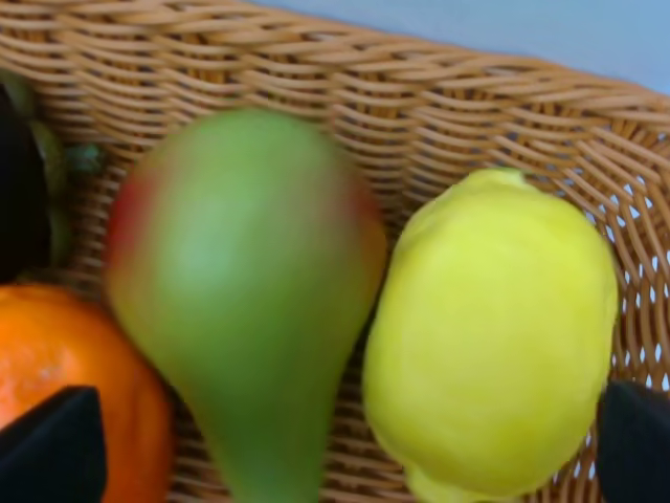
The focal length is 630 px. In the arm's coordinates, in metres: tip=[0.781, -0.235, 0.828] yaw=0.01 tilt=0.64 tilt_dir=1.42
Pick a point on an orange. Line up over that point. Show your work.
Orange: at (59, 341)
Where the gripper would land: (333, 417)
Offset right in the image ≈ -0.063 m
Offset up in the image ≈ 0.018 m
Image right, in the arm's axes = (cos(yaw), sin(yaw)) = (cos(0.01), sin(0.01)) = (1.000, 0.010)
Image up, in the arm's axes = (-sin(yaw), cos(yaw)) = (-0.010, 1.000)
Move = offset right · image right + offset up · image up = -0.063 · (1.000, 0.010) + 0.018 · (-0.010, 1.000) = (-0.063, 0.017) m
Goal = tip + move = (0.781, -0.235) + (-0.063, 0.017) = (0.718, -0.218) m
Length of the move = √((-0.063)² + 0.017²) = 0.065 m
Lined up to begin with (within 0.02 m)? 0.065 ≥ 0.02, so no
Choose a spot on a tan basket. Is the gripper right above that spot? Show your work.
Tan basket: at (424, 112)
Where the gripper would land: (333, 417)
Offset right in the image ≈ 0.025 m
Offset up in the image ≈ 0.080 m
Image right, in the arm's axes = (cos(yaw), sin(yaw)) = (cos(0.01), sin(0.01)) = (1.000, 0.010)
Image up, in the arm's axes = (-sin(yaw), cos(yaw)) = (-0.010, 1.000)
Move = offset right · image right + offset up · image up = 0.025 · (1.000, 0.010) + 0.080 · (-0.010, 1.000) = (0.024, 0.080) m
Goal = tip + move = (0.781, -0.235) + (0.024, 0.080) = (0.805, -0.155) m
Length of the move = √(0.024² + 0.080²) = 0.084 m
Lined up (within 0.02 m)? 0.084 ≥ 0.02, so no
